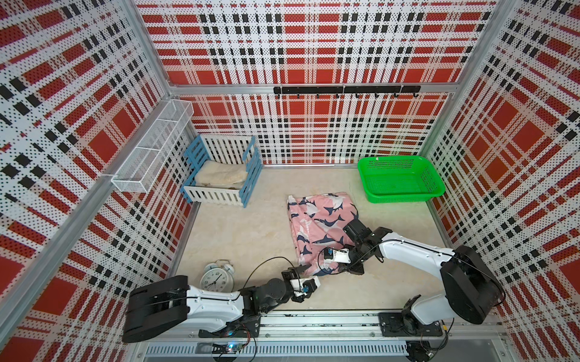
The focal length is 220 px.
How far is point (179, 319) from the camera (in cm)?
43.4
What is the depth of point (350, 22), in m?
0.751
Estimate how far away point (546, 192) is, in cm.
60.9
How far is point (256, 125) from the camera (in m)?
1.096
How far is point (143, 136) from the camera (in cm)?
73.9
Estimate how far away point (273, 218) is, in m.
1.028
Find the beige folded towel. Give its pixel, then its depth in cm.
(210, 173), 114.0 cm
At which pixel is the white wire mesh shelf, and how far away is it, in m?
(139, 169), 0.705 m
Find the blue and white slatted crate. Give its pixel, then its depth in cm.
(221, 168), 117.5 cm
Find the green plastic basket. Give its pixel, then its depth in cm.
(397, 179), 119.5 cm
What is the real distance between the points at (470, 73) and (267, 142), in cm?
91.9
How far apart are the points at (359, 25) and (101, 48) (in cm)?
79.2
